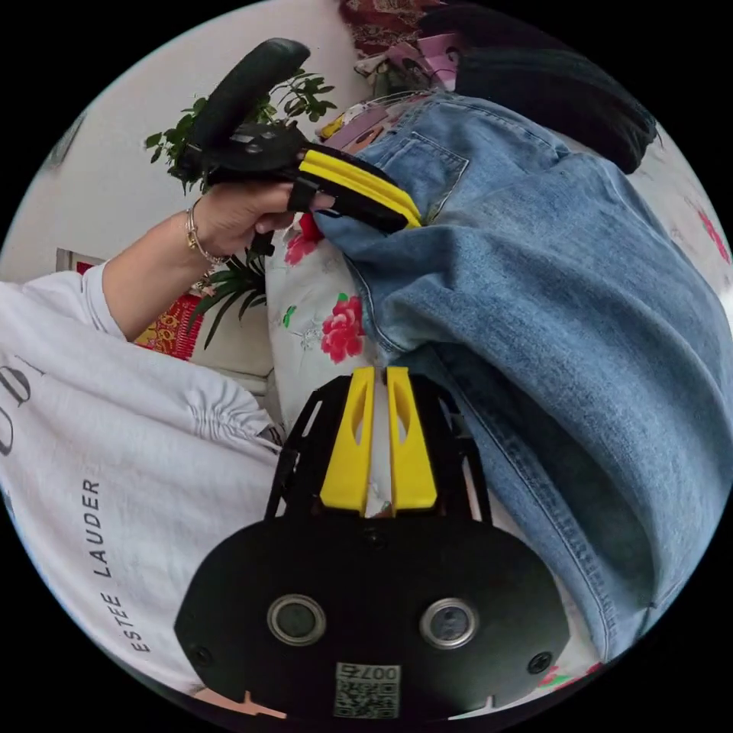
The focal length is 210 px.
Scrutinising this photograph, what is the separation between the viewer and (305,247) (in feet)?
1.149

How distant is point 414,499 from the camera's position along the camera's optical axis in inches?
2.31

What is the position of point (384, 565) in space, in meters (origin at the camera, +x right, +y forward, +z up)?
(0.004, 0.039, -0.044)

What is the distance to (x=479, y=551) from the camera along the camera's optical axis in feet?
0.126

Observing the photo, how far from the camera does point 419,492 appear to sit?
0.061 m

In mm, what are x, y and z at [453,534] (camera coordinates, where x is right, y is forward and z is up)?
(23, 44, -40)

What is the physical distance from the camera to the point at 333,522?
0.048 m

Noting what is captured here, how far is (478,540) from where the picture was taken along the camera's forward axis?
0.041 meters

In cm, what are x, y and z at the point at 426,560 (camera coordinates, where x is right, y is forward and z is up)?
(1.4, 3.9, -4.4)

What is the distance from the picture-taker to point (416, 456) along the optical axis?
7.1 cm

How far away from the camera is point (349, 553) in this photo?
0.135 feet

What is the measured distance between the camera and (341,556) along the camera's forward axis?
4.1 cm
